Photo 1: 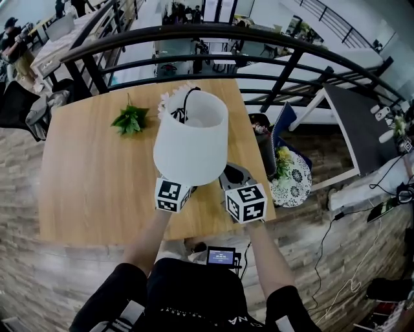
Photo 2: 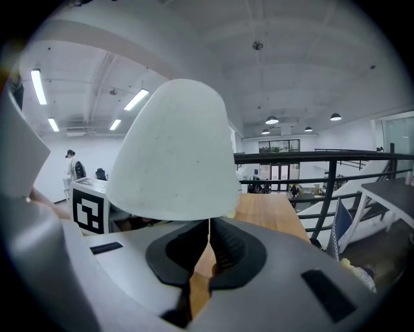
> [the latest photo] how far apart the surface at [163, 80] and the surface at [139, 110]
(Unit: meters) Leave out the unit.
2.30
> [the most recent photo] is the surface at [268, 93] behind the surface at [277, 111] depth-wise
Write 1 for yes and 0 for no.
0
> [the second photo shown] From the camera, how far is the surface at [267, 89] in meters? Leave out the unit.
3.04
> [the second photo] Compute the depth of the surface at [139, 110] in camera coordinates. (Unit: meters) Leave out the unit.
3.67
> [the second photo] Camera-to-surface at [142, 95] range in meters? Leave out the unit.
2.06
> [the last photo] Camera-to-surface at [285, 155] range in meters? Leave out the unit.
0.62
